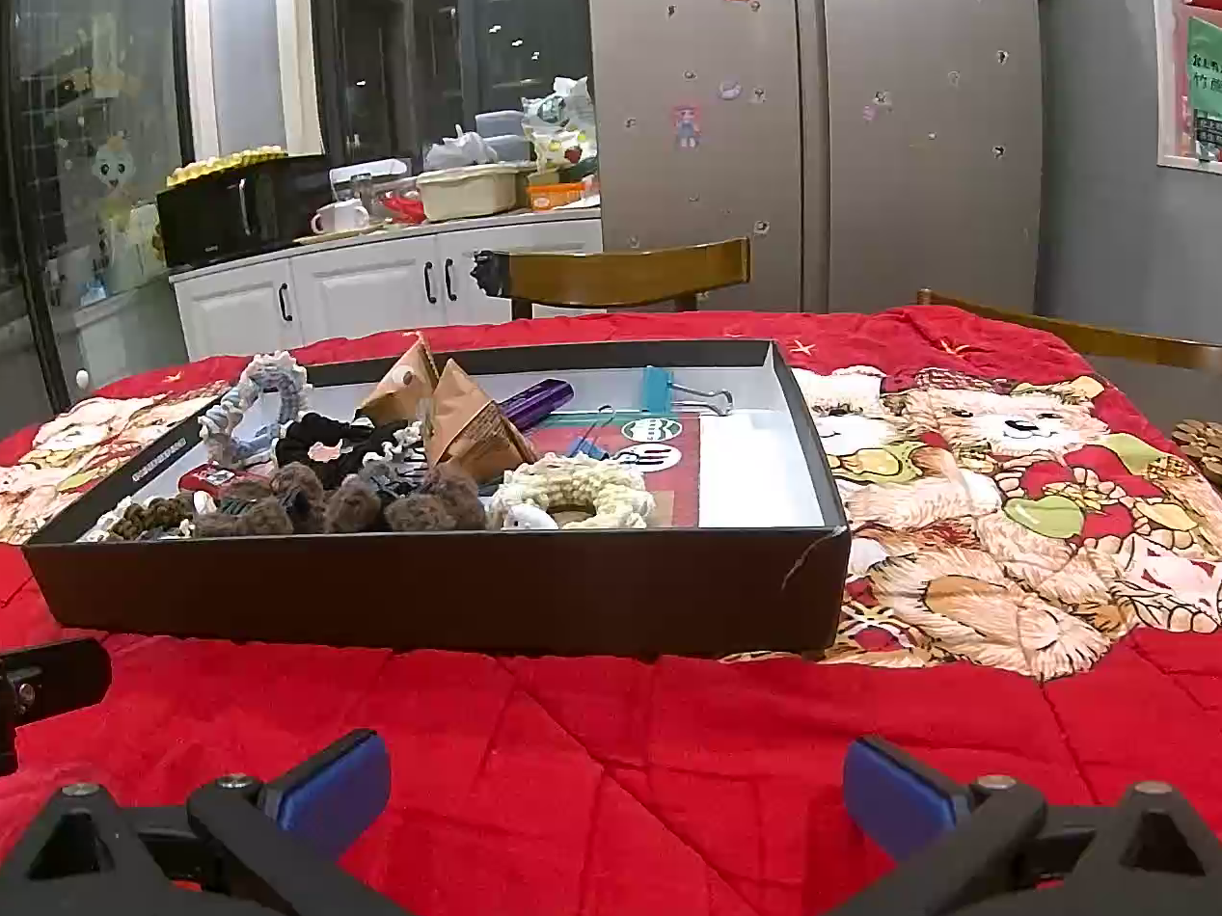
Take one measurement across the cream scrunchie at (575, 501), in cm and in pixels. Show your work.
Real size ≈ 5.5 cm
Edges: (499, 490), (648, 492)
Size in pixels = √((648 - 499)² + (492 - 490)²) = 149 px
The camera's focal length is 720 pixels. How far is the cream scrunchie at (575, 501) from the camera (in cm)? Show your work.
Distance from the camera = focal length · real size / size in pixels = 720 · 5.5 / 149 = 26.6 cm
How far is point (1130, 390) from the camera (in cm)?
47.0
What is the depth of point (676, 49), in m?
1.12
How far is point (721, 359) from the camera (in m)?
0.38
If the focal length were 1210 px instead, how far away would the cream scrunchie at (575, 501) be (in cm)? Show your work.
Distance from the camera = focal length · real size / size in pixels = 1210 · 5.5 / 149 = 44.7 cm
